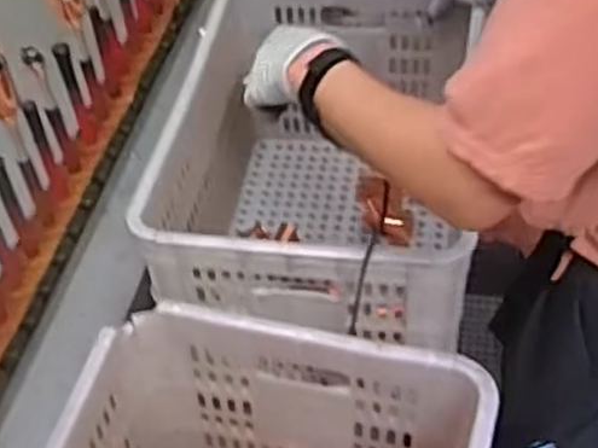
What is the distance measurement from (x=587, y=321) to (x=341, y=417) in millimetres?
267

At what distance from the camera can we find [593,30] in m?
0.575

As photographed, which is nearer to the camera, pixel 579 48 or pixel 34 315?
pixel 579 48

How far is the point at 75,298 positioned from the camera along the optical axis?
38.41 inches

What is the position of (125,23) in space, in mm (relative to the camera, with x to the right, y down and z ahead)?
(-250, -286, 1257)

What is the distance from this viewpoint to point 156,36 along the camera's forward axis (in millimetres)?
1353

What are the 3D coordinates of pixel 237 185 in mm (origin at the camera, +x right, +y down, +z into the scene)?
(-96, -59, 1332)

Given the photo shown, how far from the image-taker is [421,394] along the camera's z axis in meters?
0.780

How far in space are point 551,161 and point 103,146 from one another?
0.697 meters

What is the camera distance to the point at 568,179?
633 mm

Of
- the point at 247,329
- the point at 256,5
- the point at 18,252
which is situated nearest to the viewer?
the point at 247,329

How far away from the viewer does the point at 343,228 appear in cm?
131.2

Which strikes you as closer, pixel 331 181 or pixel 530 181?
pixel 530 181

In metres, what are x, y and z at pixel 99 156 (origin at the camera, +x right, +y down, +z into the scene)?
(-0.264, -0.088, 1.138)

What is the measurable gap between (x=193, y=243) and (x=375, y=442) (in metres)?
0.277

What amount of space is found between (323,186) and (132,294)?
0.479m

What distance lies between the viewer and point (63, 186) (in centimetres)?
105.6

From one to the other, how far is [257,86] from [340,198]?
466 millimetres

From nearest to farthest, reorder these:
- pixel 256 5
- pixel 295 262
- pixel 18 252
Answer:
1. pixel 295 262
2. pixel 18 252
3. pixel 256 5

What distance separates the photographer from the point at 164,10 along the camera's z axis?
1411mm

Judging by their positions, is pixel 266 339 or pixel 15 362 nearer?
pixel 266 339

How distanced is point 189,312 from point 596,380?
437mm

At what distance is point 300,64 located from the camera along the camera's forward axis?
821 millimetres
